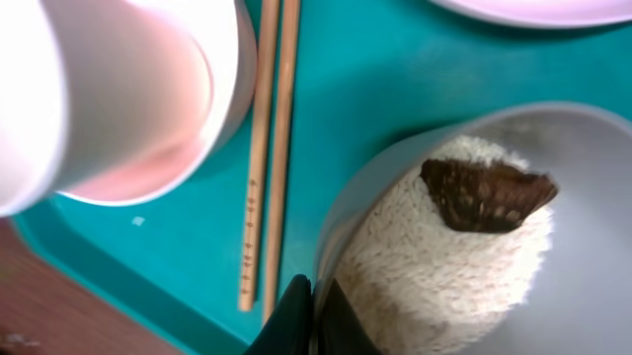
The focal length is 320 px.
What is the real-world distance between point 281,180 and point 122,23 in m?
0.091

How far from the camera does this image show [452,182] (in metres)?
0.129

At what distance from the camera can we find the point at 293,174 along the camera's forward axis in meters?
0.160

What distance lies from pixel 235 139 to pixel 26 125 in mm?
91

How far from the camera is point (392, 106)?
5.70 inches

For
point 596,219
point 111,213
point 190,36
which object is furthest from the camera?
point 111,213

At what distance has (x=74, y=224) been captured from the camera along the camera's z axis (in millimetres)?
193

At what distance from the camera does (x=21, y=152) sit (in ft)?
0.259

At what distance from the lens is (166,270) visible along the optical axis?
187 millimetres

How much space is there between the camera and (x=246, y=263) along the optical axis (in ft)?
0.562

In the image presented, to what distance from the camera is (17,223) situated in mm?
180

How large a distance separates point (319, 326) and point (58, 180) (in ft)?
0.250

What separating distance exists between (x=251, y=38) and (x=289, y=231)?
9.5 centimetres

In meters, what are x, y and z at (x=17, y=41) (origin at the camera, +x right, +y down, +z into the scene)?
(-0.066, -0.030, 0.071)

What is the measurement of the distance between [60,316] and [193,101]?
0.191 m

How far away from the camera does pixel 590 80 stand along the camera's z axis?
128mm

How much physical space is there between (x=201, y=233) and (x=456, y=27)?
6.30 inches

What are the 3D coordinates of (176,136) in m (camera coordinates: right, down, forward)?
(-0.055, -0.016, 0.129)

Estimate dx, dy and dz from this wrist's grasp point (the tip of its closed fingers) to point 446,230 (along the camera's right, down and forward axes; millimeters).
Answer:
(57, -12, 42)

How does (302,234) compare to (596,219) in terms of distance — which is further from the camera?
(302,234)

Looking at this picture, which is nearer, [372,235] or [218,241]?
[372,235]

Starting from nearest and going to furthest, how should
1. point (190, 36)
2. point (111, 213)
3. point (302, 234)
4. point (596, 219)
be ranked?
point (596, 219), point (190, 36), point (302, 234), point (111, 213)

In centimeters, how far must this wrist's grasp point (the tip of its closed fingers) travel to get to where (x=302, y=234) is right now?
7.2

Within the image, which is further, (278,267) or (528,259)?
(278,267)

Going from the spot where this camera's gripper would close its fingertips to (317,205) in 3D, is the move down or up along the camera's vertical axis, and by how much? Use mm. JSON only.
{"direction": "up", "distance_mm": 20}

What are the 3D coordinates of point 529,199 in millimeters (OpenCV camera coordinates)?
(85, 9, 125)

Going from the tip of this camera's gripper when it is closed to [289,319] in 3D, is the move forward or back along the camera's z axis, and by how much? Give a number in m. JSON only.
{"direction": "back", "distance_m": 0.028}
